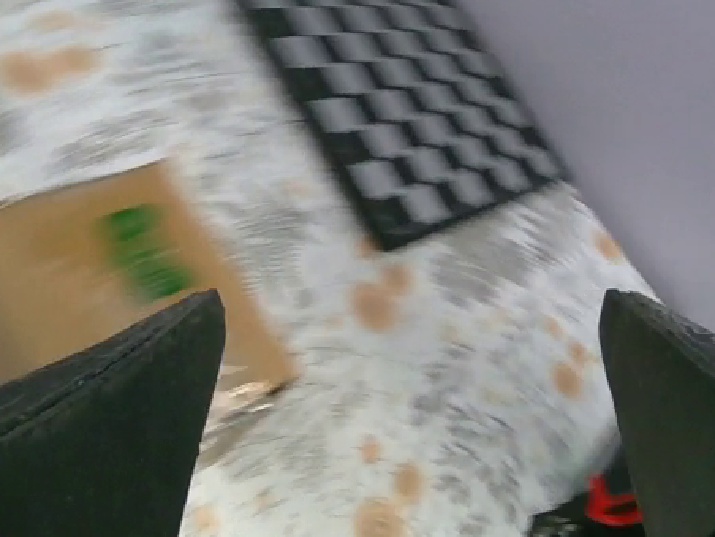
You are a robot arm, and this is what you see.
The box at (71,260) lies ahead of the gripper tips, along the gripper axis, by 3 inches.
